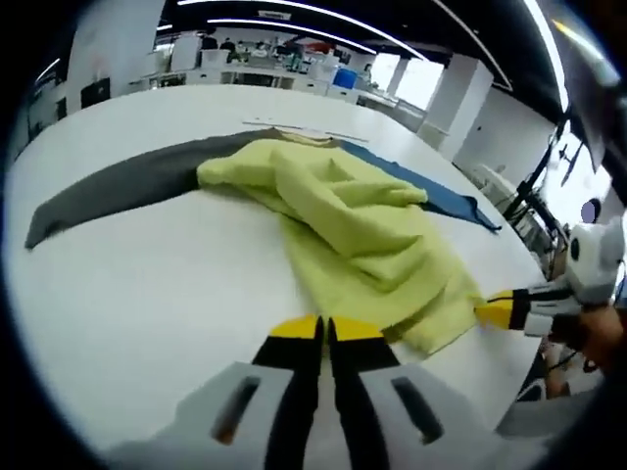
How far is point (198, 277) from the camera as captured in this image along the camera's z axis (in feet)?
0.418

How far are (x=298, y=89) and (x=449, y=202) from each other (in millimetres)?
2231

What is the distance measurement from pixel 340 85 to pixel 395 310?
9.111 ft

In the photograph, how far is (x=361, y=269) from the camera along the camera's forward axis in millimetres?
161

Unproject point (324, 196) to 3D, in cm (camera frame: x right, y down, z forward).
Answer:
(0.2, -2.5, 15.1)

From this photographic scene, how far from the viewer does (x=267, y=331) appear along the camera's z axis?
11.8 cm

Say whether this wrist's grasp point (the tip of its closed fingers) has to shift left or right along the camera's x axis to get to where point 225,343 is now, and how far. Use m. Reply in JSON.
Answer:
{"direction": "left", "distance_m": 0.057}

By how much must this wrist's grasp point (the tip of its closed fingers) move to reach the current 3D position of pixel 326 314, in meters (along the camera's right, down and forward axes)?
(0.005, 0.005, 0.004)

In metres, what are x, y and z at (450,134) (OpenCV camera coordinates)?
(2.636, -1.969, 3.331)

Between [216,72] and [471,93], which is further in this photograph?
[471,93]

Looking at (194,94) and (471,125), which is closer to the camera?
(194,94)

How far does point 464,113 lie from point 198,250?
479.1 cm

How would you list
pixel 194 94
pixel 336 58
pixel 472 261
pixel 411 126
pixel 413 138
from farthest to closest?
1. pixel 411 126
2. pixel 336 58
3. pixel 413 138
4. pixel 194 94
5. pixel 472 261

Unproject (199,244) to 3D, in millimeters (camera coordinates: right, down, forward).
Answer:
(-100, 12, 146)

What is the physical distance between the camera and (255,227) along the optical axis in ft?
0.574

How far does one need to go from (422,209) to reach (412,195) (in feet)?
0.116

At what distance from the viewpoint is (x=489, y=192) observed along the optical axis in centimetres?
180.4

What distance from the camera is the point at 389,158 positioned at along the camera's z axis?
1.387 feet

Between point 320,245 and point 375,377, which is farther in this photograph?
point 320,245

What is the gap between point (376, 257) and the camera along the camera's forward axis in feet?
0.544

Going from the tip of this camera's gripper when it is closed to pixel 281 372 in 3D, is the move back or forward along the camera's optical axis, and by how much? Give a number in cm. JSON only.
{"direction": "back", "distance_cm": 6.4}

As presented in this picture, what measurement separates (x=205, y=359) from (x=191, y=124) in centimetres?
39.9

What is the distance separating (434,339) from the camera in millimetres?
138

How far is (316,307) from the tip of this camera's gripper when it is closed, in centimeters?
1.4

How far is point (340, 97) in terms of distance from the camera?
2.101 m

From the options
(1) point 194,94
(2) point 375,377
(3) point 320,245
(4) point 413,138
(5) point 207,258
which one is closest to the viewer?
(2) point 375,377

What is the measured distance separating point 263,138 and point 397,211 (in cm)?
23.5
